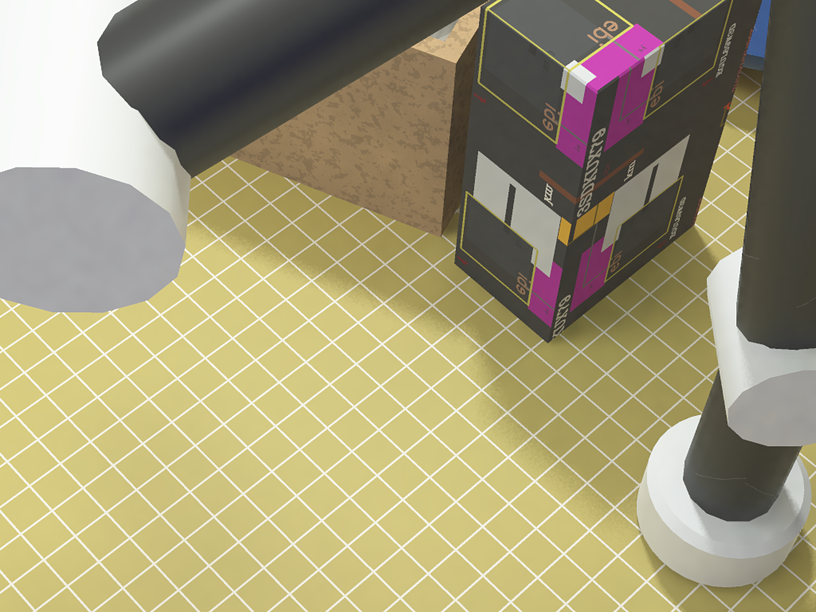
d(the surface at column 651, row 178, the box @ column 590, row 143): 81 millimetres
the box @ column 590, row 143 range from camera: 609 millimetres
distance from camera to the surface at column 651, row 178: 682 millimetres
deeper object, the surface at column 206, row 578 vs the surface at column 304, row 166: the surface at column 304, row 166
the surface at column 422, row 63 z distance from camera: 666 millimetres
point-to-point distance the surface at column 422, row 63–the surface at column 797, row 37: 269 millimetres
camera range to the surface at column 797, row 37: 418 millimetres
